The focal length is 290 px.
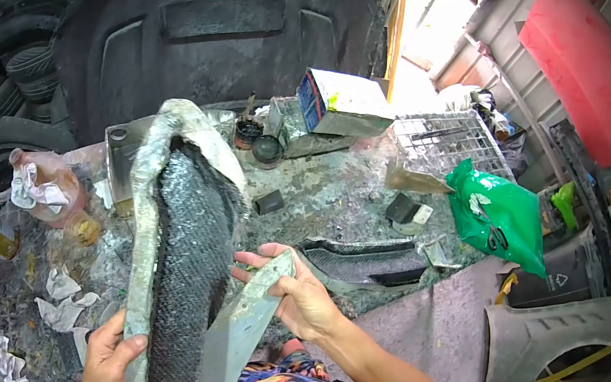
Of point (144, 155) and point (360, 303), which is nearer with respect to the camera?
point (144, 155)

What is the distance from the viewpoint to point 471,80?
2425 millimetres

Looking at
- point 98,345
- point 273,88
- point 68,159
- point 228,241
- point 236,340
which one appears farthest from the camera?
point 273,88

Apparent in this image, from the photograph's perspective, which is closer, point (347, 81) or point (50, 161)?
point (50, 161)

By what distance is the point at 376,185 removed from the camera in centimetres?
89.5

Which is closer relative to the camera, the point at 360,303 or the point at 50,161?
the point at 50,161

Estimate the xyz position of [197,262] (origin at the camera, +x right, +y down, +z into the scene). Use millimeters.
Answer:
(-118, 78, 298)

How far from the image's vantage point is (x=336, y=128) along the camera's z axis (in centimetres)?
76.8

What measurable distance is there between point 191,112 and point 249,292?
24.2cm

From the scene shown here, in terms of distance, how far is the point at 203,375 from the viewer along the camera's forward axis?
35.3cm

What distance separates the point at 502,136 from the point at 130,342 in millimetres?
2565

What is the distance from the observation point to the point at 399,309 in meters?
1.544

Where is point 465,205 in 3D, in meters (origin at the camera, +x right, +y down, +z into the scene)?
(0.566, 0.034, 0.919)

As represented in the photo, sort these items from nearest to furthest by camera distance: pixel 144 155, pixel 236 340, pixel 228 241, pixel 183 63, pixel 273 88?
pixel 144 155, pixel 228 241, pixel 236 340, pixel 183 63, pixel 273 88

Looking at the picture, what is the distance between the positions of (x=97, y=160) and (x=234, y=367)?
2.406 feet

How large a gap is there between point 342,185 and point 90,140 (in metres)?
1.332

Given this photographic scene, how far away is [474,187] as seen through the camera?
3.140 feet

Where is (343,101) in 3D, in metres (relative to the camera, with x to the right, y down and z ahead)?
(0.099, -0.230, 0.720)

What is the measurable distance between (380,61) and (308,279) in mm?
1844

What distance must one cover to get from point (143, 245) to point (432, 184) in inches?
34.46

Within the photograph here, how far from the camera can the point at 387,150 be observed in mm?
982

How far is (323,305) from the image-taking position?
32.5 centimetres

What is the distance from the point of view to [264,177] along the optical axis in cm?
82.7
